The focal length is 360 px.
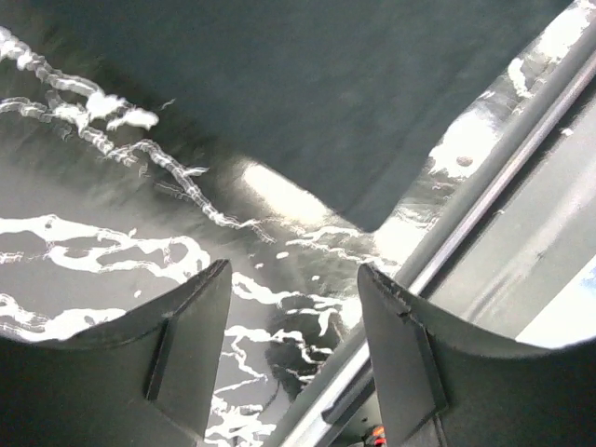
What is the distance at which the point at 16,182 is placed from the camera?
163 millimetres

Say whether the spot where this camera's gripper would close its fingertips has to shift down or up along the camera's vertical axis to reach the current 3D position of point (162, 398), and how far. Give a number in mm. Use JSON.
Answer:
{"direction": "down", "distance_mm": 18}

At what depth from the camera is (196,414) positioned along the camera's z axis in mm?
105

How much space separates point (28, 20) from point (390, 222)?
7.85 inches

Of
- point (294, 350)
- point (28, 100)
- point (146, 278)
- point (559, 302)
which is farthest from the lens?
point (559, 302)

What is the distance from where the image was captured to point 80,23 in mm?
141

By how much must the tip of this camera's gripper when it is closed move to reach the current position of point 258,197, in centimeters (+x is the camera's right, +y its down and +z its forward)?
(-2.0, -3.5, 4.8)

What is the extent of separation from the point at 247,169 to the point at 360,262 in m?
0.099

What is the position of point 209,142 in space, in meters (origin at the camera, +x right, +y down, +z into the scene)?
(-0.044, -0.041, 0.176)

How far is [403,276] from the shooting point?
0.255m

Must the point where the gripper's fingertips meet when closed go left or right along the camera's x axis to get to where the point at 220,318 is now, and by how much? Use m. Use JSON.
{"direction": "left", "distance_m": 0.027}

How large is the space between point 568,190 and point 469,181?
0.085 m

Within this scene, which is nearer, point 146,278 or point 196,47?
point 196,47

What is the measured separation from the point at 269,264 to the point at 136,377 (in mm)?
154

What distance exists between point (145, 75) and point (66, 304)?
131mm

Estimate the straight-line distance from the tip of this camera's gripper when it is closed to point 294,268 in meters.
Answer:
0.077

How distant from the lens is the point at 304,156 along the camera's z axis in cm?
19.2

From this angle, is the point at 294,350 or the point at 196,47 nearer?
the point at 196,47

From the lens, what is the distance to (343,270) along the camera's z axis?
0.237m

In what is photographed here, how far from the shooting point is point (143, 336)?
75 mm

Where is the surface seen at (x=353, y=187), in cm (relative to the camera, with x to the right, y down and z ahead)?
(3.1, -2.2, 20.8)

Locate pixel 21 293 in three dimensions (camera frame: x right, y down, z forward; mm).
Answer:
(-146, 35, 189)

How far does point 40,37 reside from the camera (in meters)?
0.140

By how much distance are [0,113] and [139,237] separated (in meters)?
0.078

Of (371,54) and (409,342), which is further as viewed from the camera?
(371,54)

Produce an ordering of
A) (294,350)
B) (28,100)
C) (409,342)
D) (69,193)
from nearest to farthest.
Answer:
(409,342)
(28,100)
(69,193)
(294,350)

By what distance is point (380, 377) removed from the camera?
4.51 inches
